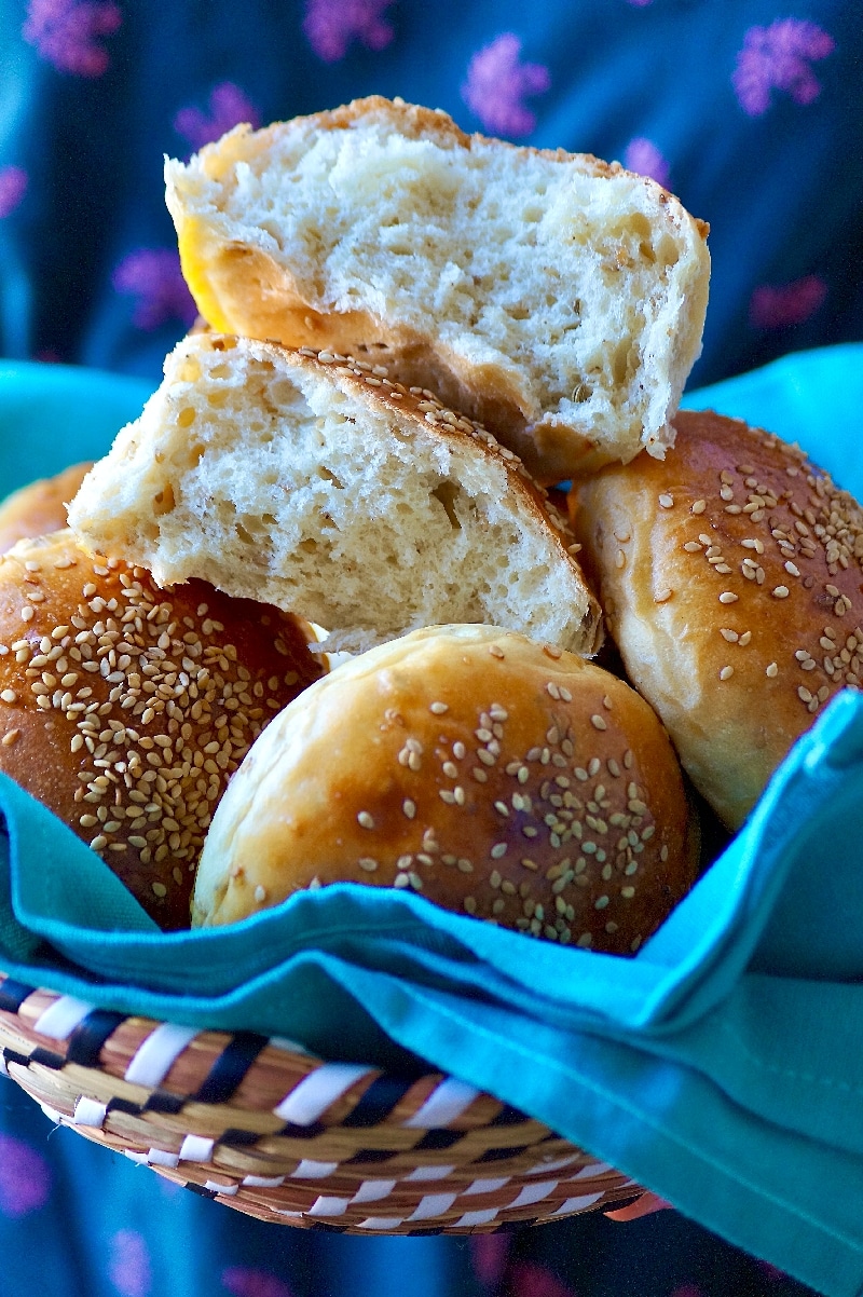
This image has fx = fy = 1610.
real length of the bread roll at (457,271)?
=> 10.2 centimetres
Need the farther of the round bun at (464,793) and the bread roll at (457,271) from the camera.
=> The bread roll
